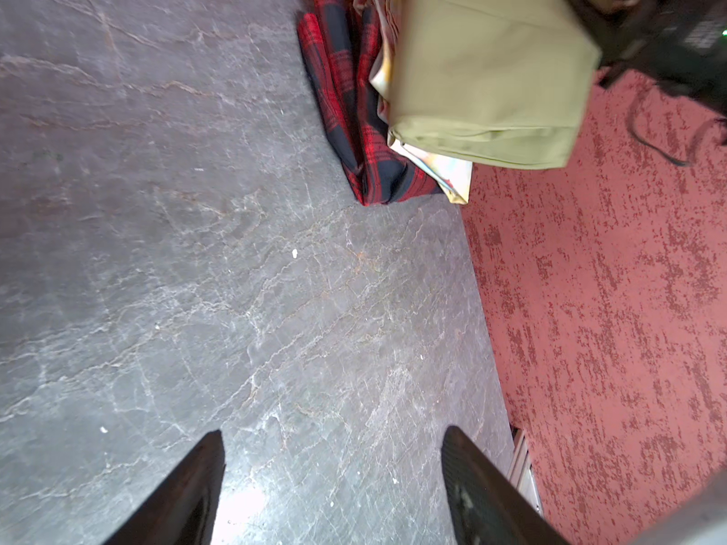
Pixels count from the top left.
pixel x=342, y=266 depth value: 12.6 in
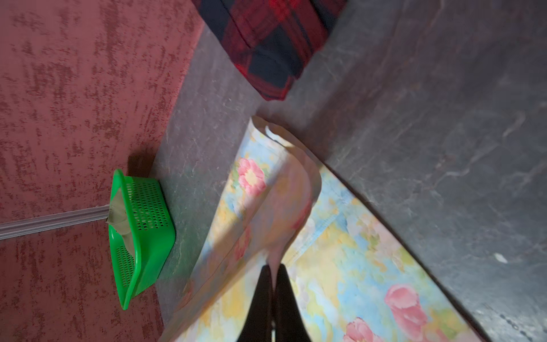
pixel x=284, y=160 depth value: 8.2 in
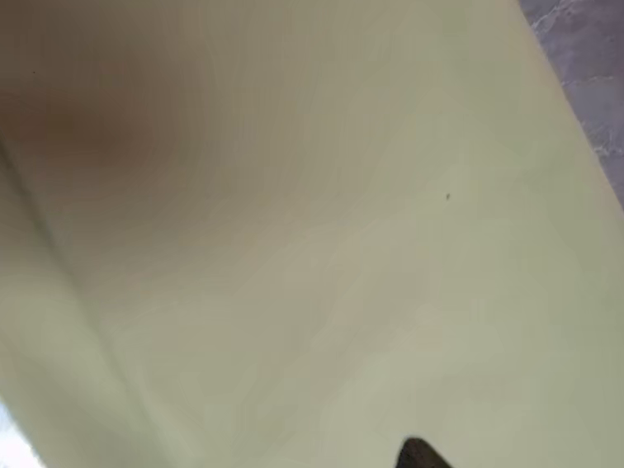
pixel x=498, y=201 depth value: 9.0 in
